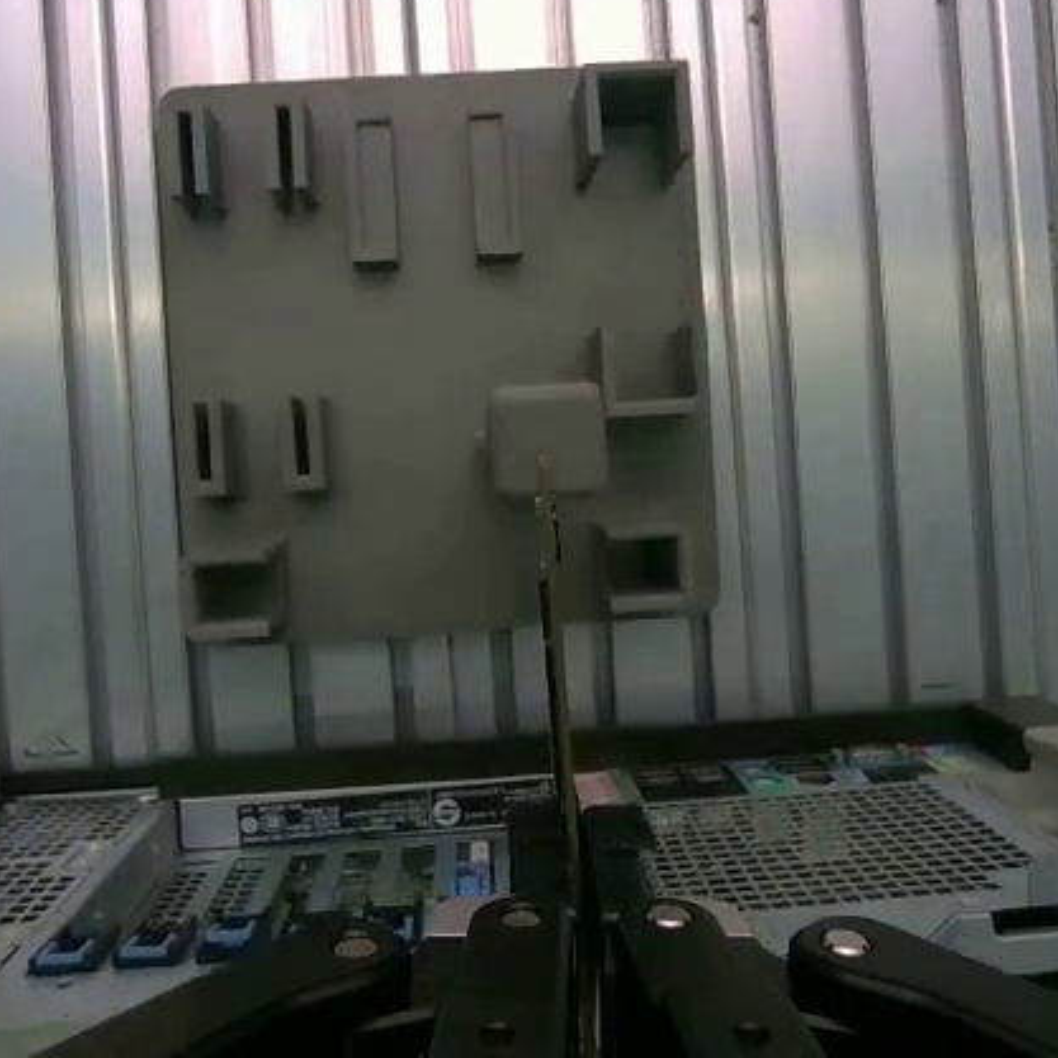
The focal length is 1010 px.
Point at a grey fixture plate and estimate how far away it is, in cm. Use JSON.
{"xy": [394, 252], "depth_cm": 38.0}
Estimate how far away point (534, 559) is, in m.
0.388
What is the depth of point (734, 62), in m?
0.403
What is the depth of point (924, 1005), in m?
0.096
